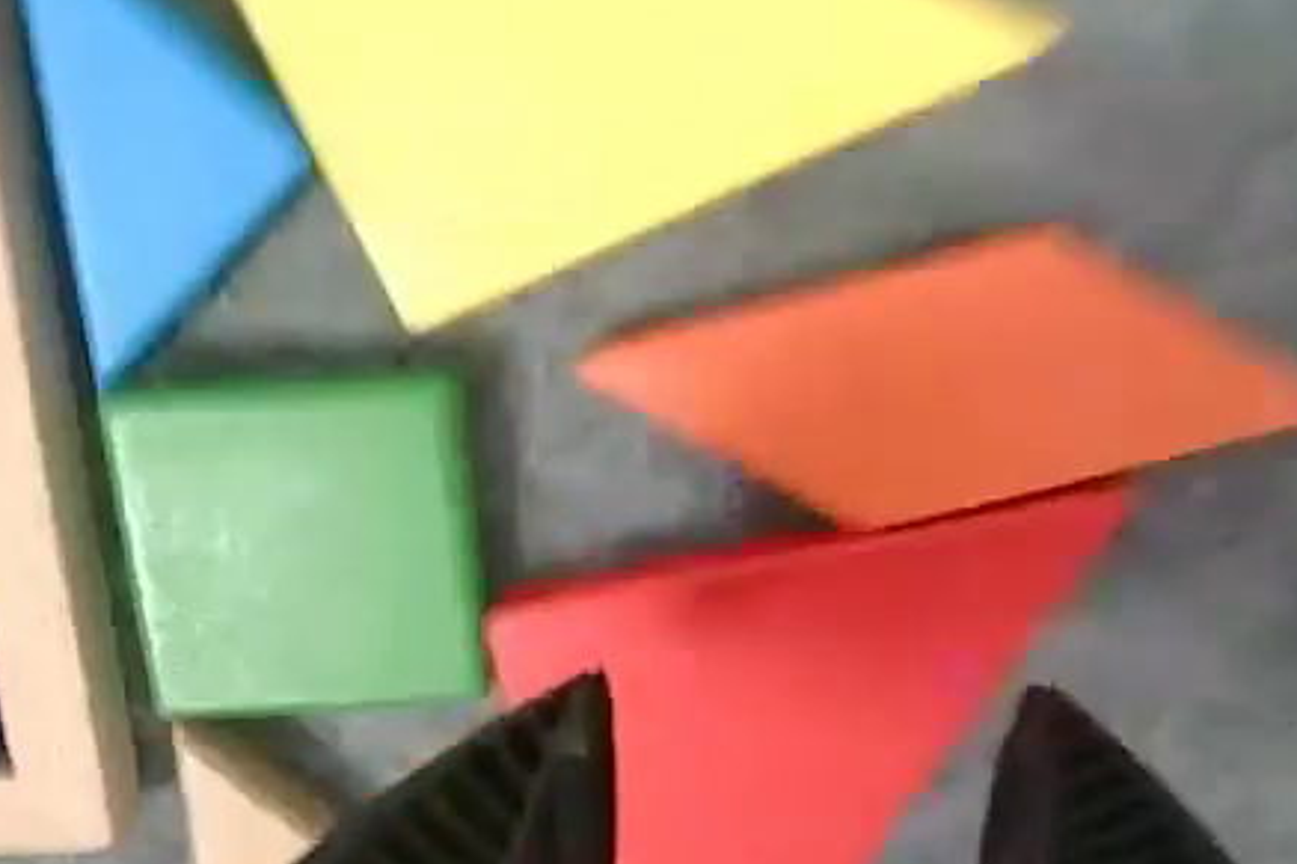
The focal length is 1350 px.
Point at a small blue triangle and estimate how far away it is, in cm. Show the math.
Pixel: (149, 135)
Edge pixels: (47, 136), (262, 92)
Size in the image = √((262 − 47)² + (136 − 92)²) = 219 px
Real size ≈ 2.2 cm
Depth = focal length × real size / size in the image = 1350 × 2.2 / 219 = 13.6 cm
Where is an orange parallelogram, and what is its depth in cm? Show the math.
Pixel: (963, 375)
Edge pixels: (929, 255), (989, 503)
Size in the image = √((989 − 929)² + (503 − 255)²) = 255 px
Real size ≈ 2.6 cm
Depth = focal length × real size / size in the image = 1350 × 2.6 / 255 = 13.8 cm
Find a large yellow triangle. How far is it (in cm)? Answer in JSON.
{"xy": [550, 34], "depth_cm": 12.9}
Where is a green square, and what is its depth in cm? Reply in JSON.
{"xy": [295, 538], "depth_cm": 14.3}
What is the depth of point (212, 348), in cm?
14.8
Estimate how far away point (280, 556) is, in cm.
14.3
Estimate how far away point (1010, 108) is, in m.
0.137
